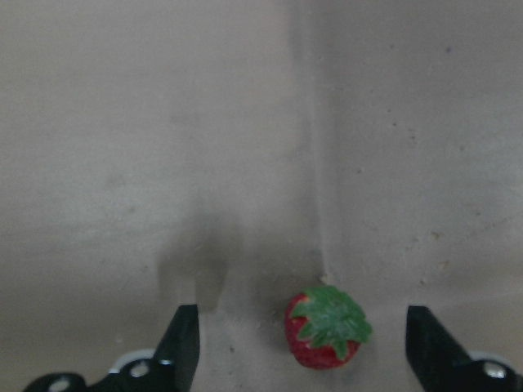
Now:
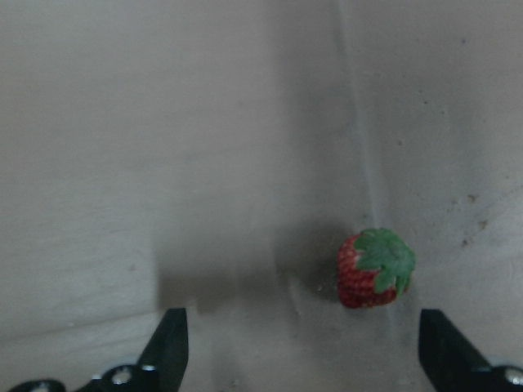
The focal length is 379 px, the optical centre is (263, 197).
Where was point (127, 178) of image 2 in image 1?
[39, 203]
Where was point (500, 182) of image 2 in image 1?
[470, 218]
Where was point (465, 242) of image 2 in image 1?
[422, 282]
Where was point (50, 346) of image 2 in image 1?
out of view
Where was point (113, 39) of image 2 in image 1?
[17, 35]
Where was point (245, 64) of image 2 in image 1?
[180, 71]
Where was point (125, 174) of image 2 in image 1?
[36, 198]
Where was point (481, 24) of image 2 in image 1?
[473, 29]
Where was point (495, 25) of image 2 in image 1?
[490, 30]
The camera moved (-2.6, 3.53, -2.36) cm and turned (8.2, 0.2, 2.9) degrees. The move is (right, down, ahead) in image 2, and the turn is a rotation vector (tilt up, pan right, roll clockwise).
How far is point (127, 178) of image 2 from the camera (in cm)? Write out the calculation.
Same point in image 1: (39, 203)
Lens distortion: small
Without the rotation = (39, 203) rotated by (-8.2, -0.2, -2.9) degrees = (36, 269)
Parallax in x = 36 - 127 = -91 px
Pixels from centre = 36 - 263 = -227 px
Depth = (focal length * move right - pixels from centre * move ahead) / parallax = (379 * (-2.6) - (-227) * (-2.36)) / (-91) = (-985.4 - 535.72) / (-91) = -1521.12 / (-91) = 16.7 cm
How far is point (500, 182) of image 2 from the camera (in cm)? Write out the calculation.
Same point in image 1: (470, 218)
Lens distortion: small
Without the rotation = (470, 218) rotated by (-8.2, -0.2, -2.9) degrees = (474, 262)
Parallax in y = 262 - 182 = 80 px
Pixels from centre = 262 - 197 = 65 px
Depth = (focal length * move down - pixels from centre * move ahead) / parallax = (379 * 3.53 - 65 * (-2.36)) / 80 = (1337.87 - (-153.4)) / 80 = 1491.27 / 80 = 18.6 cm
